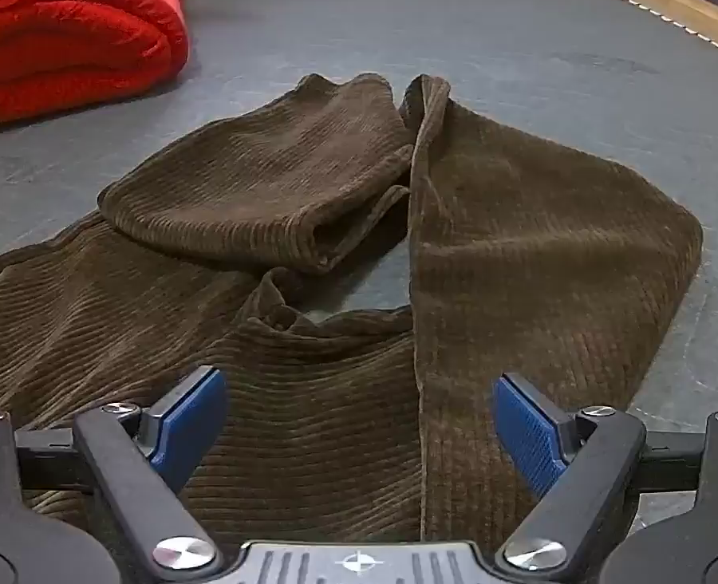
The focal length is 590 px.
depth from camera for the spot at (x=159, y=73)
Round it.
76 cm

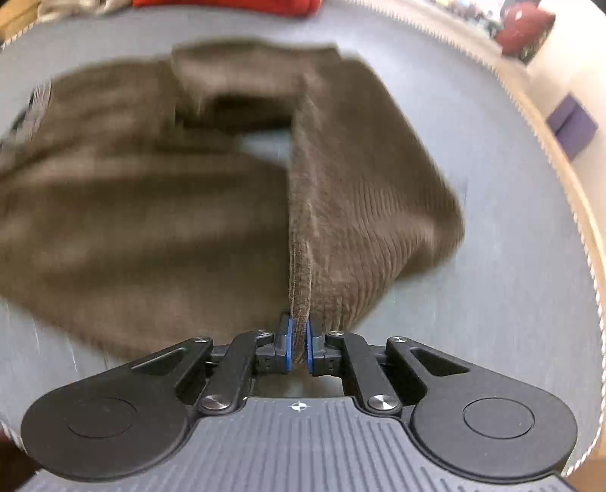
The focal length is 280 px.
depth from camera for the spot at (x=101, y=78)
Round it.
26 cm

